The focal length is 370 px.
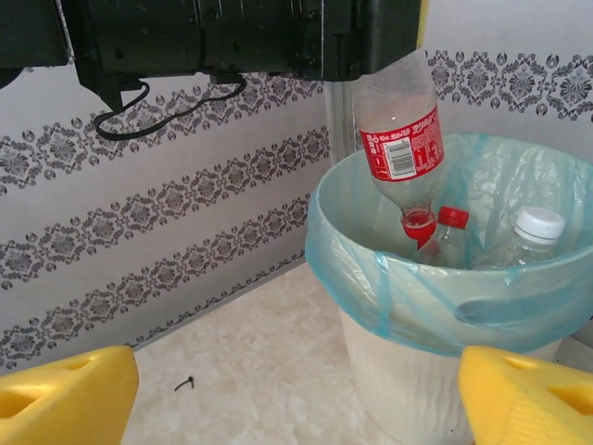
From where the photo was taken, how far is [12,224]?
1.647ft

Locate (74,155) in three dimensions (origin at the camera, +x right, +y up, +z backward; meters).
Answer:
(-0.315, 0.101, -0.513)

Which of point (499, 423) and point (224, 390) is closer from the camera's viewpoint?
point (499, 423)

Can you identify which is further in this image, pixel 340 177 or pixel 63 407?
pixel 340 177

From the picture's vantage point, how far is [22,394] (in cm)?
7.1

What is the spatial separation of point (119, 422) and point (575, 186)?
0.417 meters

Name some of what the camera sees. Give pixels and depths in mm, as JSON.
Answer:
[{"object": "bin", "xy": [389, 371], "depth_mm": 358}, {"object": "white-cap bottle", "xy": [537, 227], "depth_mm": 269}, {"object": "red-cap bottle", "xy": [451, 222], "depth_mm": 374}]

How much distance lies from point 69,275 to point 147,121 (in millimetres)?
273

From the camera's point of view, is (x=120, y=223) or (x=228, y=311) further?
(x=228, y=311)

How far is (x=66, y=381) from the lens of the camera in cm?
7.1

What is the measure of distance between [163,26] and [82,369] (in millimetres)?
157

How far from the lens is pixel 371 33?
0.207 metres

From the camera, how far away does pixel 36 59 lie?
145 mm

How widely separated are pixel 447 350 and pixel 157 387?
446 mm

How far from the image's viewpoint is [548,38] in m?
0.413

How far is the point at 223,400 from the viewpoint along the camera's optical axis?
20.42 inches

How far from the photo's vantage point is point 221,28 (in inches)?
7.19

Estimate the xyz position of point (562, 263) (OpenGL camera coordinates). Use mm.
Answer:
(180, -25, -243)
